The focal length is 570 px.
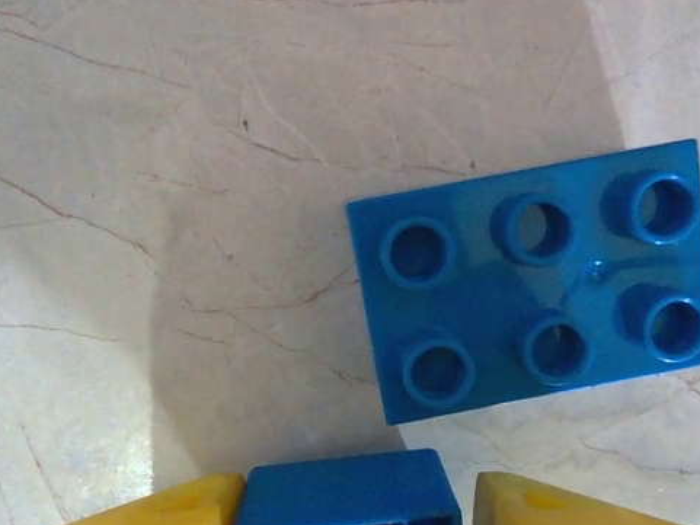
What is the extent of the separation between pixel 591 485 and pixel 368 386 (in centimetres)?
4.5

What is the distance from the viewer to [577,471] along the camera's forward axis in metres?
0.101

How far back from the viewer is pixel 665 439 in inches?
3.96

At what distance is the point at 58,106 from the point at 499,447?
0.304 ft

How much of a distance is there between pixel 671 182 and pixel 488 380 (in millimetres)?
34

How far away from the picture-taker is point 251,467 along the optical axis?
99 mm

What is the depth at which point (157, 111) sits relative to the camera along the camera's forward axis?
0.091 metres

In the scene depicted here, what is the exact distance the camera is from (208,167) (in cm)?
9.2

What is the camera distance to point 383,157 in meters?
0.093

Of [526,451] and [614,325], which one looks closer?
[614,325]

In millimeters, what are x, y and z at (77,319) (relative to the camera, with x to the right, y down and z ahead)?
(-45, 9, 95)

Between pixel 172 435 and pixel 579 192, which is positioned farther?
pixel 172 435

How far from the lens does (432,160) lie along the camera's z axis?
0.306 feet

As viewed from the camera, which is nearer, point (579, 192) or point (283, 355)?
point (579, 192)

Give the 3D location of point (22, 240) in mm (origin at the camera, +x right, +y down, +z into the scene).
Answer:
(-53, -3, 93)

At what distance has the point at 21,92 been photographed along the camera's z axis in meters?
0.090

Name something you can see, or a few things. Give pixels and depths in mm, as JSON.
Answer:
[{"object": "flat blue six-stud brick", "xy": [531, 279], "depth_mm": 75}]
